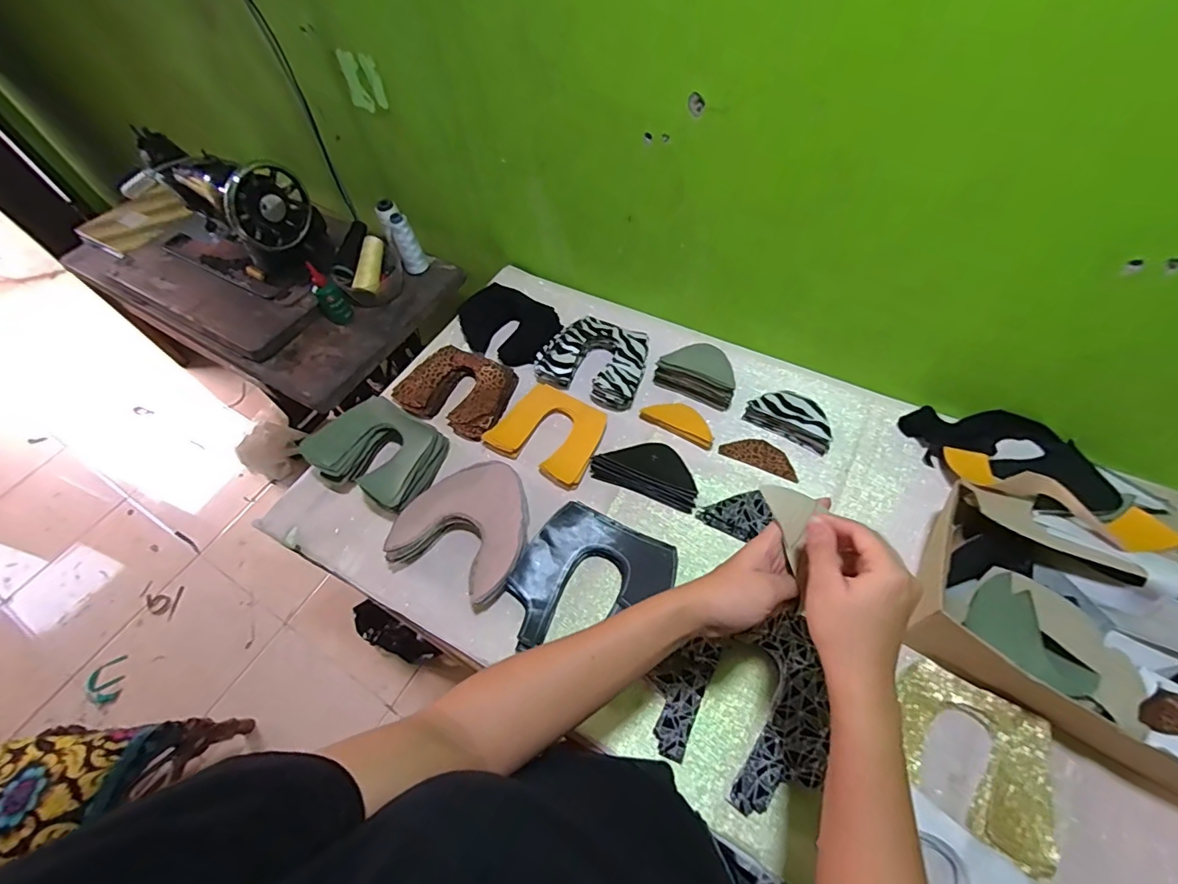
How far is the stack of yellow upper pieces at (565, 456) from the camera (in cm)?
72.8
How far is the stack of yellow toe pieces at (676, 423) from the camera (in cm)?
72.0
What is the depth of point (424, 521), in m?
0.622
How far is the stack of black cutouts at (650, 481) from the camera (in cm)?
67.5
